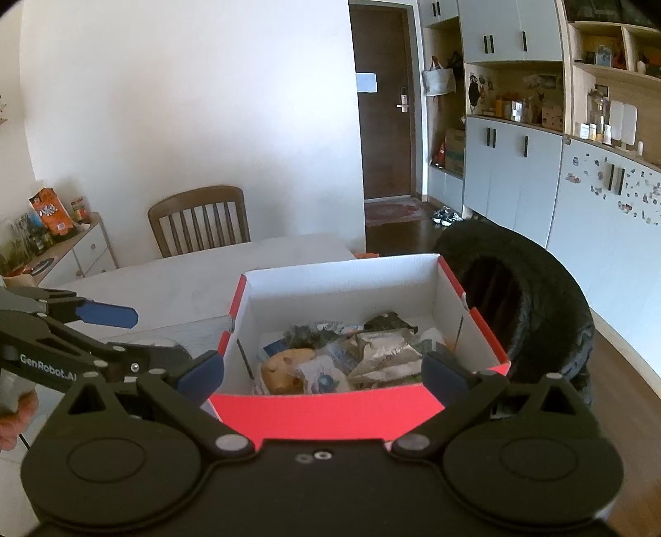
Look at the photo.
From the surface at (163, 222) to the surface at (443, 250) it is 1.19 m.
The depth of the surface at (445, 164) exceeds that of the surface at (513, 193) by 0.76 m.
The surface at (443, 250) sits 0.75 m from the camera.
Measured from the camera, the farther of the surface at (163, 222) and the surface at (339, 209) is the surface at (339, 209).
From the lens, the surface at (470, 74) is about 1.87 m away.
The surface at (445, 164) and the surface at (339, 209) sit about 1.73 m from each other.
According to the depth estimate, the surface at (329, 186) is 1.39 m from the camera.
